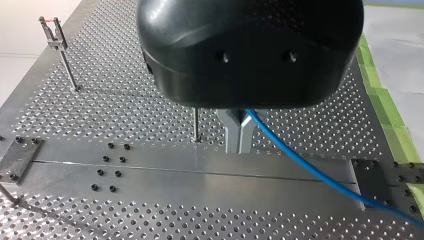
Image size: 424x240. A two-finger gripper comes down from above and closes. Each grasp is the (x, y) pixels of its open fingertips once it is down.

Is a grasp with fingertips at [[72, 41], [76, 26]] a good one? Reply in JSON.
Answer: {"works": false, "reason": "misses"}

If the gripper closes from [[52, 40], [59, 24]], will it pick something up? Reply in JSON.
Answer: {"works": true}

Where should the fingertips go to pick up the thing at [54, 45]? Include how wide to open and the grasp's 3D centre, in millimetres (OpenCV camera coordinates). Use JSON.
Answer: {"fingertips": [[37, 31], [71, 34]], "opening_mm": 69, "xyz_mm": [-306, -183, 579]}

